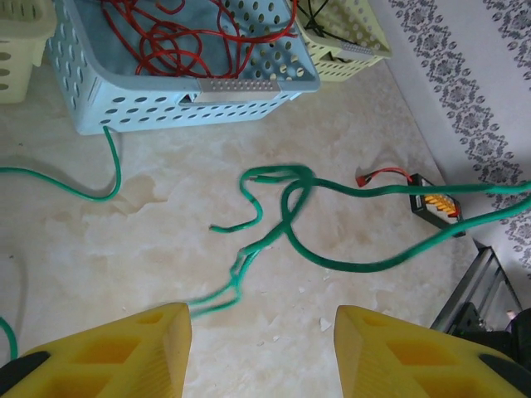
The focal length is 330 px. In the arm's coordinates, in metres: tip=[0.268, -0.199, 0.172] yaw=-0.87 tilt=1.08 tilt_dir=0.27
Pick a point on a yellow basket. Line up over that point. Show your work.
Yellow basket: at (28, 21)
Where the gripper would land: (109, 344)
Gap right in the image ≈ -0.091 m
Gap up in the image ≈ 0.142 m
Image right, in the arm's axes = (cos(yaw), sin(yaw)) = (cos(-0.87), sin(-0.87)) = (0.645, -0.764)
Image up, in the arm's axes = (-sin(yaw), cos(yaw)) = (0.764, 0.645)
Move = gap right · image right + gap up · image up = -0.091 · (0.645, -0.764) + 0.142 · (0.764, 0.645) = (0.050, 0.161) m
Target = tip + move = (0.268, -0.199) + (0.050, 0.161) = (0.318, -0.038) m
Length of the move = √(0.050² + 0.161²) = 0.169 m
Lined up before moving (within 0.02 m)? 0.169 ≥ 0.02, so no
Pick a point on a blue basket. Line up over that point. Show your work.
Blue basket: at (104, 93)
Where the gripper would land: (109, 344)
Gap right in the image ≈ -0.049 m
Gap up in the image ≈ 0.130 m
Image right, in the arm's axes = (cos(yaw), sin(yaw)) = (cos(-0.87), sin(-0.87)) = (0.645, -0.764)
Image up, in the arm's axes = (-sin(yaw), cos(yaw)) = (0.764, 0.645)
Move = gap right · image right + gap up · image up = -0.049 · (0.645, -0.764) + 0.130 · (0.764, 0.645) = (0.068, 0.121) m
Target = tip + move = (0.268, -0.199) + (0.068, 0.121) = (0.336, -0.078) m
Length of the move = √(0.068² + 0.121²) = 0.139 m
Lined up before moving (within 0.02 m)? 0.139 ≥ 0.02, so no
